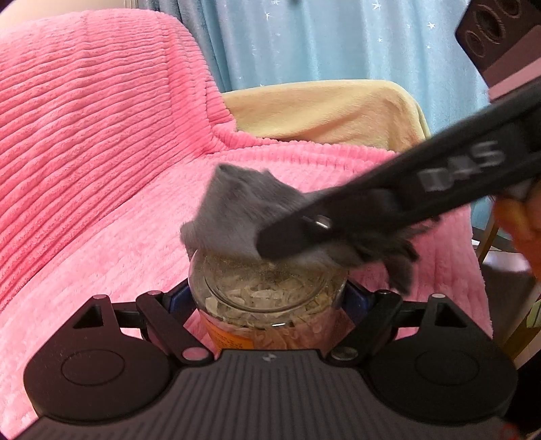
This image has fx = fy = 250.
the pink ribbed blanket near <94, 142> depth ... 35.1 cm
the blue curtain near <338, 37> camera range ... 54.5 cm
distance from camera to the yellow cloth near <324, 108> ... 54.1 cm
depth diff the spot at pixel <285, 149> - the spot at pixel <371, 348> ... 47.7 cm
